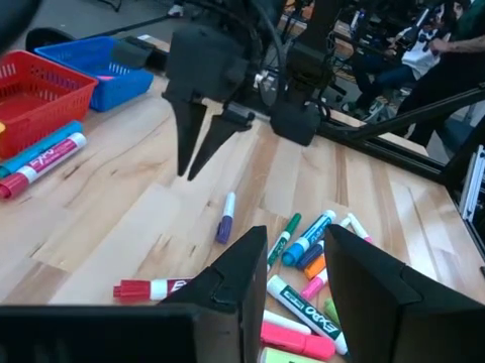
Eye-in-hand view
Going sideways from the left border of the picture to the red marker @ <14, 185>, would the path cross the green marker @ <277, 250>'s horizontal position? no
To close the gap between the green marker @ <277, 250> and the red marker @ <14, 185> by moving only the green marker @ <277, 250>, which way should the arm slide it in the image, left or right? left
